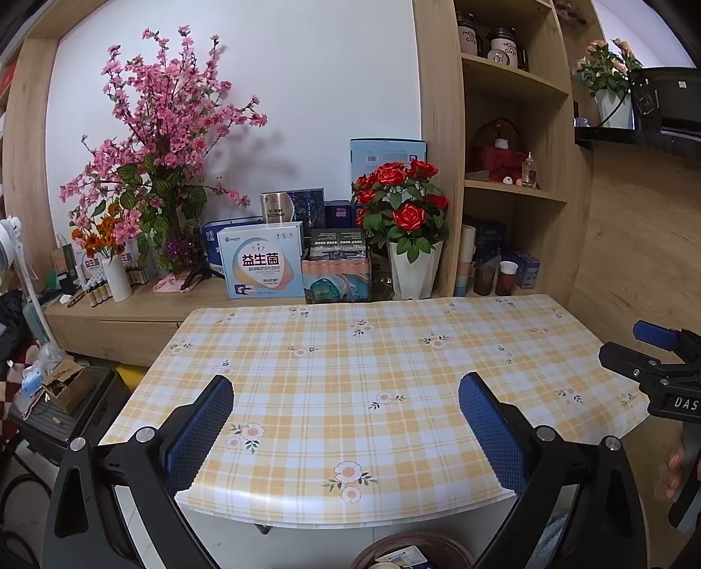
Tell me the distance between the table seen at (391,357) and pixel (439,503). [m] 0.328 m
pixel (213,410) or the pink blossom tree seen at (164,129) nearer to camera Pixel (213,410)
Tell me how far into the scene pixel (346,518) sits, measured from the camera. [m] 0.275 m
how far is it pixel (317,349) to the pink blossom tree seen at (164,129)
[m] 0.805 m
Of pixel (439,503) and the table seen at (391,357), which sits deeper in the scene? The table seen at (391,357)
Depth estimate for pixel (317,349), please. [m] 0.607 m
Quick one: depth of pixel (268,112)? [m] 0.896 m
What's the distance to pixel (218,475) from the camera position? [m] 0.309 m
